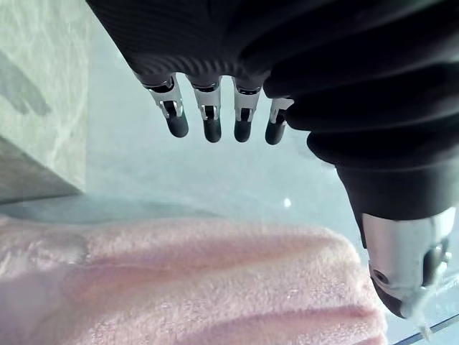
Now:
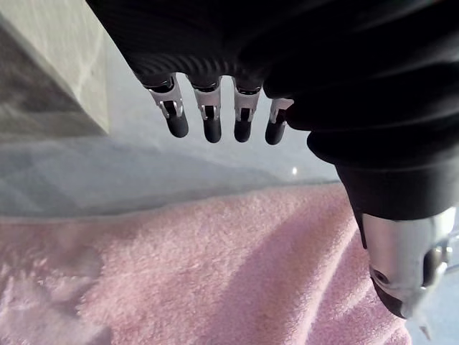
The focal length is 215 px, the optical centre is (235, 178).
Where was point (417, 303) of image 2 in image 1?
on the gripper
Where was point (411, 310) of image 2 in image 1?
on the gripper
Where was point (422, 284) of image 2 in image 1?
on the gripper
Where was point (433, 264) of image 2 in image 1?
on the gripper
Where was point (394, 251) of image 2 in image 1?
on the gripper
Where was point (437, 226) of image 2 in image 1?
on the gripper
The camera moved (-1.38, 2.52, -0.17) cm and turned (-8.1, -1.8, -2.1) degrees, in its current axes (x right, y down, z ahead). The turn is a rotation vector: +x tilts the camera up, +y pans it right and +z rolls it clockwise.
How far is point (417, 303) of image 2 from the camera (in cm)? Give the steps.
Match in image 1: it moves with the camera, so can't triangulate
Estimated depth ≈ 8.6 cm
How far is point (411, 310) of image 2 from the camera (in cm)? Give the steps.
Match in image 1: it moves with the camera, so can't triangulate
Estimated depth ≈ 8.9 cm
